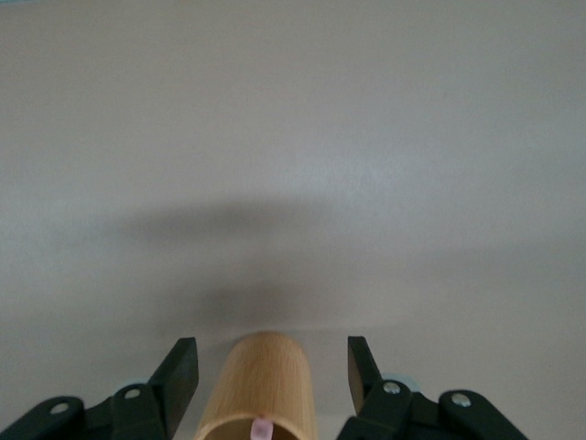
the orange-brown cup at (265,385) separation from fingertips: 9.1 cm
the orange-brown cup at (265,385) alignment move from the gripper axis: left: 0.8 cm; down: 5.9 cm
